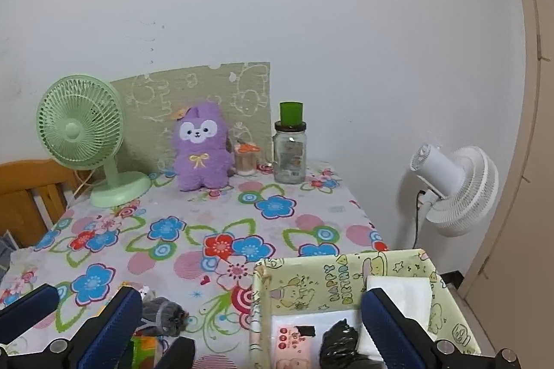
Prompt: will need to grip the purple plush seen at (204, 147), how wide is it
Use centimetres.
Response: 12.8 cm

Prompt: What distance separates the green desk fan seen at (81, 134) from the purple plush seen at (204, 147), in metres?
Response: 0.282 m

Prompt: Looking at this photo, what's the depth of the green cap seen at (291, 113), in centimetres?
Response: 54.5 cm

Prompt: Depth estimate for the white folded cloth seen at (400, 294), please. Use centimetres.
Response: 23.7 cm

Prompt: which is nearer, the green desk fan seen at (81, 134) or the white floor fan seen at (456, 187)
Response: the green desk fan

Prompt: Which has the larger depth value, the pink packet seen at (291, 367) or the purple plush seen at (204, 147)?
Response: the purple plush

